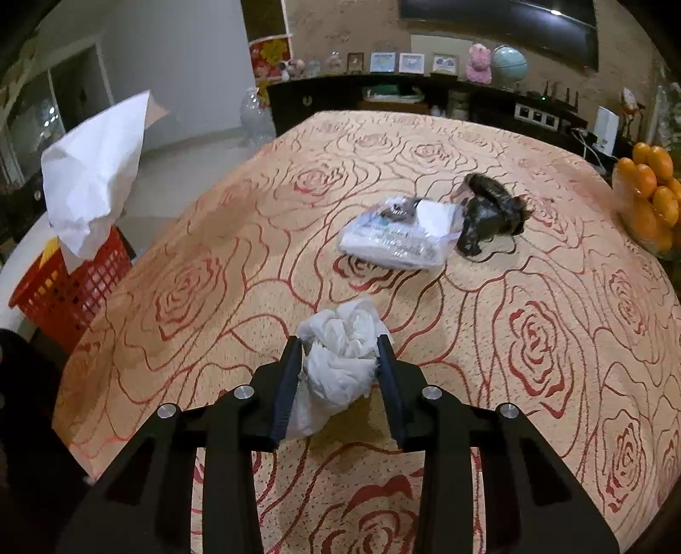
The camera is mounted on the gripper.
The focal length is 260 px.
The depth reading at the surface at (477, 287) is 16 cm.
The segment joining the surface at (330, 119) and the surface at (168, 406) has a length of 56 cm.
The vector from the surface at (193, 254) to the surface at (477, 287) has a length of 24 cm.
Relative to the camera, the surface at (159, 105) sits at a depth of 180 cm.
